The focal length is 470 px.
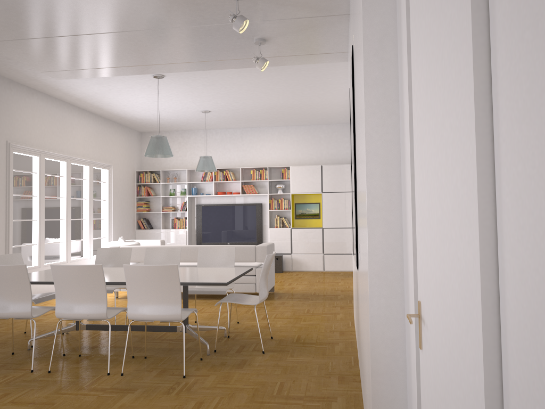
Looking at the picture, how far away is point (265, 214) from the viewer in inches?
453

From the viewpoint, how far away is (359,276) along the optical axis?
11.5ft

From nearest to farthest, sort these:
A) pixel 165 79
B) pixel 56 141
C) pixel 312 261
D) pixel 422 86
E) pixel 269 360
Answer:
pixel 422 86, pixel 269 360, pixel 165 79, pixel 56 141, pixel 312 261

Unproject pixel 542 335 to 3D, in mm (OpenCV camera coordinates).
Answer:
(383, 200, 671)

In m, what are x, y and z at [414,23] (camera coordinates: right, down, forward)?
(0.48, -0.58, 1.60)

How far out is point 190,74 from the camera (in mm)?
7276

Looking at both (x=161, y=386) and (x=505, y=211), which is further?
(x=161, y=386)

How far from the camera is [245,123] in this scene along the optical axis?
441 inches

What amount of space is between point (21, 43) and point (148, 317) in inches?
143

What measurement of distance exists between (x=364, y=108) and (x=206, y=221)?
9.66m

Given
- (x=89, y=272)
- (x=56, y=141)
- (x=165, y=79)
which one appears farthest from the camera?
(x=56, y=141)

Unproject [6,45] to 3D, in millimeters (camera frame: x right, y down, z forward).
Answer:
(-3072, -1722, 5454)

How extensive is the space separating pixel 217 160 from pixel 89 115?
3310 mm

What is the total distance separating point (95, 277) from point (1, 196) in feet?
13.5

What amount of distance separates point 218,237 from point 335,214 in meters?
2.91

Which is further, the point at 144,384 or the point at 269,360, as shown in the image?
the point at 269,360

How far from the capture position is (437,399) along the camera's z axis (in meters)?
1.33

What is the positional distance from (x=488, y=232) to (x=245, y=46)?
16.8 ft

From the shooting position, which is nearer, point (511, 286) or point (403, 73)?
point (511, 286)

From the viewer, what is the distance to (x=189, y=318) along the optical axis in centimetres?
613

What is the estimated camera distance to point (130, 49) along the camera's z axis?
5655mm

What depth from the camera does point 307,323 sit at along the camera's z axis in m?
5.72

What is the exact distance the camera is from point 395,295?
7.24 ft
